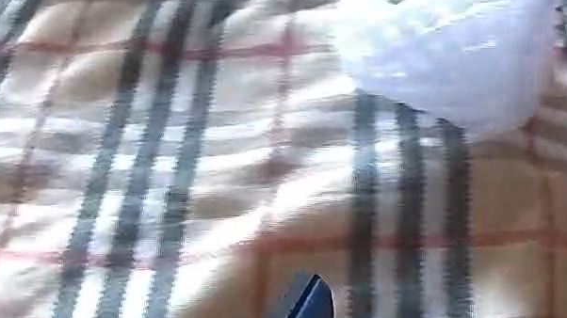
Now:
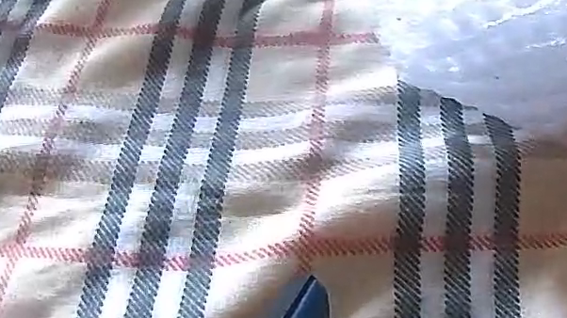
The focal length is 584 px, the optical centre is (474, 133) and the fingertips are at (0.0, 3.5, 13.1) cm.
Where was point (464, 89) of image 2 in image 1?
[410, 94]
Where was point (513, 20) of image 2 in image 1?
[450, 25]
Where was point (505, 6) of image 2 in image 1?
[443, 12]
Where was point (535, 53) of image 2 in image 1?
[472, 56]
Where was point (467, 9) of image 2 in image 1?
[409, 17]
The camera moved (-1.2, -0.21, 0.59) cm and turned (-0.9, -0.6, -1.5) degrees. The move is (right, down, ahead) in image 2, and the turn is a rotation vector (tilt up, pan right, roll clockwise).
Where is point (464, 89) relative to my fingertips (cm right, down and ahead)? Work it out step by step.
Match in image 1: (410, 94)
Lens distortion: small
Without the rotation = (410, 94) rotated by (0.9, 0.6, 1.5) degrees = (417, 83)
Disparity in x = 417 - 464 = -47 px
Pixels from centre = 417 - 474 = -57 px
Depth = (focal length · move right - pixels from centre · move ahead) / disparity = (584 · (-1.2) - (-57) · 0.59) / (-47) = (-700.8 - (-33.63)) / (-47) = -667.17 / (-47) = 14.2 cm
Right of the camera = (x - centre x) · depth / focal length = (464 - 474) · 14.2 / 584 = -0.2 cm
Down from the camera = (y - centre y) · depth / focal length = (89 - 133) · 14.2 / 584 = -1.1 cm
From the fingertips = (right, down, depth) - fingertips = (-0.2, -1.1, 14.2) - (0.0, 3.5, 13.1) = (-0.2, -4.6, 1.1) cm
Is that point where the fingertips would close? no
